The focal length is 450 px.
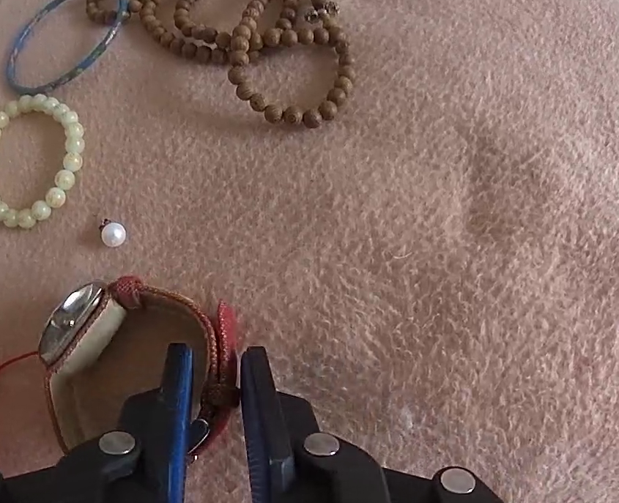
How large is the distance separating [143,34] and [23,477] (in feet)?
0.59

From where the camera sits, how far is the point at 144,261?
0.14 meters

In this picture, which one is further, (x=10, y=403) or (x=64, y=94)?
(x=64, y=94)

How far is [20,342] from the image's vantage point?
13.3 centimetres

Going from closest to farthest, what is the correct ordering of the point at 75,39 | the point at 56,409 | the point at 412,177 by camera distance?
1. the point at 56,409
2. the point at 412,177
3. the point at 75,39

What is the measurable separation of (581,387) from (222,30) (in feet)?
0.63

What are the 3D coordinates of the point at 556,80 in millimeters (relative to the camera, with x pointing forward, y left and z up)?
(160, -108, 69)

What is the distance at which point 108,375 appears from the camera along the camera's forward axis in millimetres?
130

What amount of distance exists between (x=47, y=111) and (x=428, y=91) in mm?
154

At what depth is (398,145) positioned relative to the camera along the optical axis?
5.98 inches

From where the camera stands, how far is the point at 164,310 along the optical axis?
0.437 ft

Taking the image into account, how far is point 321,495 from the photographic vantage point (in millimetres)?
74

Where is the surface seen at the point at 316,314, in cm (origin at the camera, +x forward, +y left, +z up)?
(13.6, -0.2, -1.9)

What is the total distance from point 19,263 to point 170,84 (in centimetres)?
9.2

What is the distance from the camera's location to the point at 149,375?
0.426ft

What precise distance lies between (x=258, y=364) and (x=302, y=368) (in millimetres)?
23

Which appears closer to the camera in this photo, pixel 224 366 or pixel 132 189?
pixel 224 366

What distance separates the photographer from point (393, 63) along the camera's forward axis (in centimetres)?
16.3

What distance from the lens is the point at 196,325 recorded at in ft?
0.44

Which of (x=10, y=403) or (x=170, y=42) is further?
(x=170, y=42)

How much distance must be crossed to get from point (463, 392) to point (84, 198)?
0.14 m

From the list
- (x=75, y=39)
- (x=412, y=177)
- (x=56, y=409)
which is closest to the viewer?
(x=56, y=409)

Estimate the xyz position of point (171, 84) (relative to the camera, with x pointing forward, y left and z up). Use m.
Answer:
(0.163, 0.052, 0.066)
